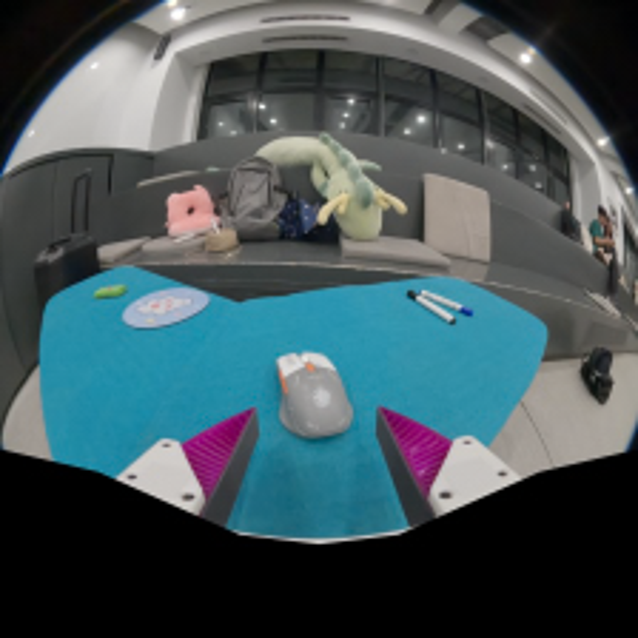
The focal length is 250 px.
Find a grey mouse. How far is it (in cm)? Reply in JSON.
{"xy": [314, 403], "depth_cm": 21.5}
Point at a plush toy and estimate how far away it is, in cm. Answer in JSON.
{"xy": [334, 172], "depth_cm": 103.3}
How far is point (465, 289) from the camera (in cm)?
69.2
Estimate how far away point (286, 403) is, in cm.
23.0
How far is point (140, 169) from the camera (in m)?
1.359
